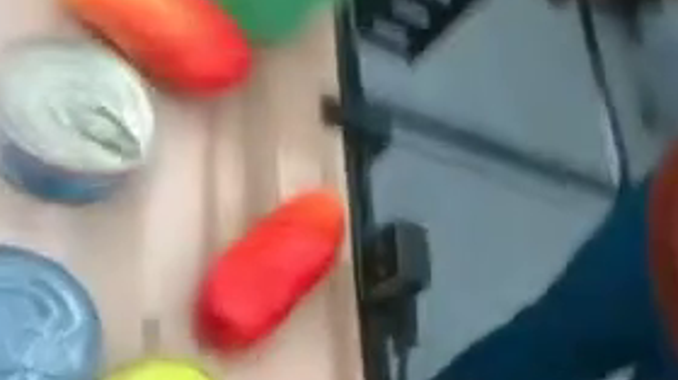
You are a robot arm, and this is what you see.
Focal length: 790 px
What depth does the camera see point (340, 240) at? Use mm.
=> Approx. 500 millimetres
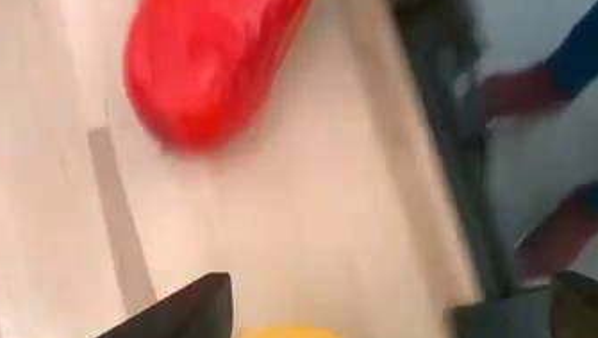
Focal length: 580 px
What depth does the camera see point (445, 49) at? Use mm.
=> Approx. 263 millimetres
